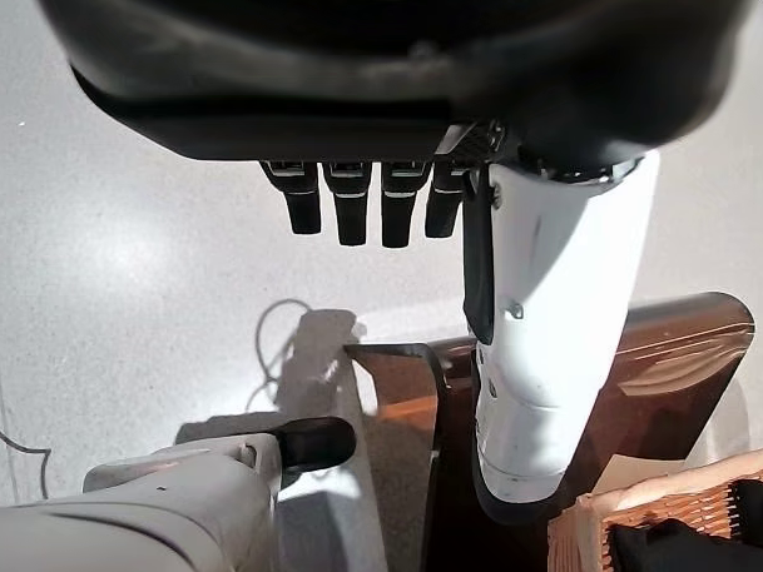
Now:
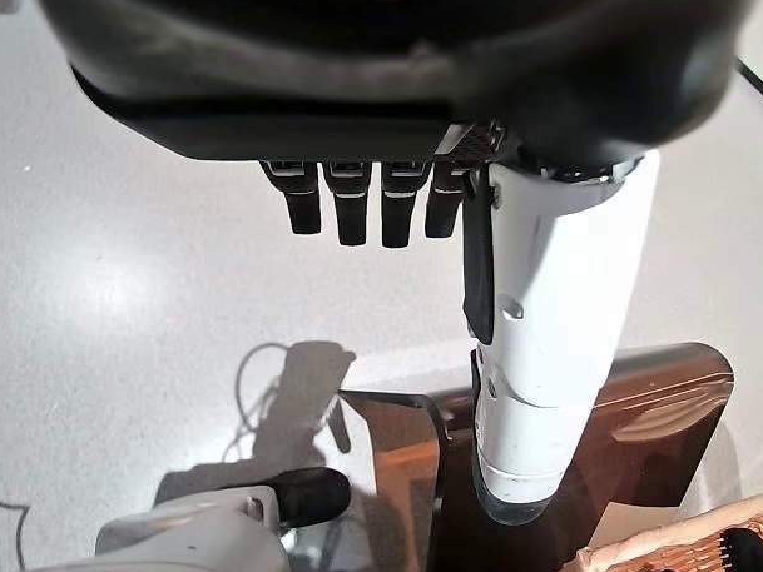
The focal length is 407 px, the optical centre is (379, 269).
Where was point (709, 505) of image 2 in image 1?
[718, 457]
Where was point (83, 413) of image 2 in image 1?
[92, 367]
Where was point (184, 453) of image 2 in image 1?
[193, 404]
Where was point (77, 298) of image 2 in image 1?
[79, 255]
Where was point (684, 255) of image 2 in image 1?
[705, 209]
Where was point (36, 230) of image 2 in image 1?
[36, 187]
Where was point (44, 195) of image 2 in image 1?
[41, 151]
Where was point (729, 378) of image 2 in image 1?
[750, 329]
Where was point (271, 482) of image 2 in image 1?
[277, 431]
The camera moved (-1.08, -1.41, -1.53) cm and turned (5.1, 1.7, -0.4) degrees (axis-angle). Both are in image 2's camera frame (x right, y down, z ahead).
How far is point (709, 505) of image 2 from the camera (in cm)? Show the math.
Match in image 1: (718, 457)
Lens distortion: small
With the camera's turn undone = (718, 457) rotated by (-5.1, -1.7, 0.4) degrees = (712, 500)
Parallax in y = 500 − 505 = -5 px, too small to triangulate
Depth ≈ 68.6 cm
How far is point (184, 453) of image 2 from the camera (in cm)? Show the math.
Match in image 1: (193, 404)
Lens distortion: small
With the camera's turn undone = (193, 404) rotated by (-5.1, -1.7, 0.4) degrees = (170, 446)
Parallax in x = 170 − 184 = -14 px
Pixels from centre = 170 − 379 = -209 px
Depth = (focal length × move right − pixels from centre × move ahead) ÷ parallax = (407 × (-1.08) − (-209) × (-1.53)) ÷ (-14) = (-439.56 − 319.77) ÷ (-14) = -759.33 ÷ (-14) = 54.2 cm
